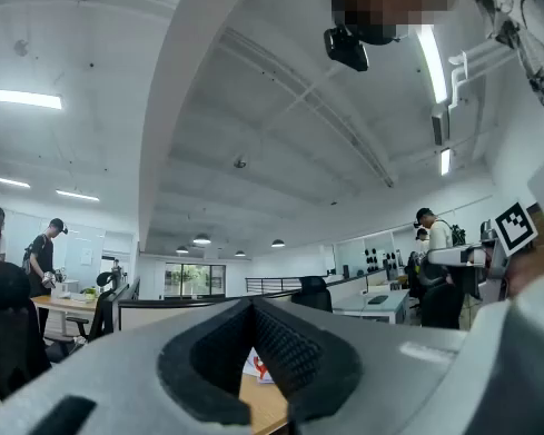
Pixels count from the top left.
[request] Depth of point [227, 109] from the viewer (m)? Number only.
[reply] 2.35
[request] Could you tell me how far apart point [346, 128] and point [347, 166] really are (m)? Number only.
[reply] 1.55
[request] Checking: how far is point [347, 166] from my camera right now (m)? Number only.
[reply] 4.07
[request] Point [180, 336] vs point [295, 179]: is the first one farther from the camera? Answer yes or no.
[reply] No.
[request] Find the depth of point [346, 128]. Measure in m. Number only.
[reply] 2.66
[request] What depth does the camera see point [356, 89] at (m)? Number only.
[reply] 2.00
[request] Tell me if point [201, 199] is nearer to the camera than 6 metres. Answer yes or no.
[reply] Yes.
